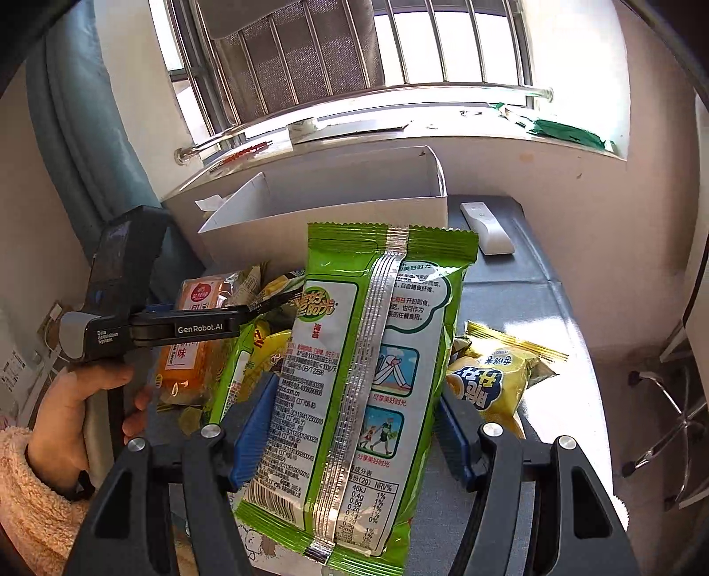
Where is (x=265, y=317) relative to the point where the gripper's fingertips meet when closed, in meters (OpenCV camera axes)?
(-0.085, -0.025, 0.137)

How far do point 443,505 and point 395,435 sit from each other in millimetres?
137

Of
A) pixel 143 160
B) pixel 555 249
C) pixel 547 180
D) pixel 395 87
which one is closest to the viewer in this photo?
pixel 547 180

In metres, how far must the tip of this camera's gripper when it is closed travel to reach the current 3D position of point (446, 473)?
0.123

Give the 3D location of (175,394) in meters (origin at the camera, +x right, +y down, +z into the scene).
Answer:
(-0.150, 0.076, 0.192)

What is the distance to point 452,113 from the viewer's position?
60.1 centimetres

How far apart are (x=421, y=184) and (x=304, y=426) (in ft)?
1.319

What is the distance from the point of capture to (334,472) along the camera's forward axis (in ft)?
0.273

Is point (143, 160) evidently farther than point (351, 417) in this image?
Yes

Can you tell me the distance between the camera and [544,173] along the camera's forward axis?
379mm

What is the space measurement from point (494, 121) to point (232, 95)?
91.0cm

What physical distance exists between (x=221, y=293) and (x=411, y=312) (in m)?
0.226

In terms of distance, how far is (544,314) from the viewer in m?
0.243

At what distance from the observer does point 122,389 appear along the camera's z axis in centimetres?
14.1

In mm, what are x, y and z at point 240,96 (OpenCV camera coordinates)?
(-410, -788, 739)

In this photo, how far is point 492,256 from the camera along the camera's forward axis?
32.4 cm

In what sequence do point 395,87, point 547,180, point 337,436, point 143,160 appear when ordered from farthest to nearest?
1. point 395,87
2. point 143,160
3. point 547,180
4. point 337,436

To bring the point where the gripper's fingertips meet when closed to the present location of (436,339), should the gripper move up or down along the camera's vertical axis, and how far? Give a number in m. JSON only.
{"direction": "up", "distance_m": 0.025}

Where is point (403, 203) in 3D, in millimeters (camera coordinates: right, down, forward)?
(47, -91, 226)

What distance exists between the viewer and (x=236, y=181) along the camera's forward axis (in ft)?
1.754

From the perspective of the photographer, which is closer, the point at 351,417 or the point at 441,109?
the point at 351,417

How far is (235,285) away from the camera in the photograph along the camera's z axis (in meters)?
0.274

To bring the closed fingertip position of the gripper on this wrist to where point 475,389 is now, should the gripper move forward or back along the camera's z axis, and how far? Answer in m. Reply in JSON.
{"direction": "forward", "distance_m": 0.033}

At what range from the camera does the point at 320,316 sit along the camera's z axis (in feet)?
0.341

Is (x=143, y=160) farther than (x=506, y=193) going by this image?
Yes

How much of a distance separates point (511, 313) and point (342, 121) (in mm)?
773

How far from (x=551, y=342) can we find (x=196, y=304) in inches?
14.54
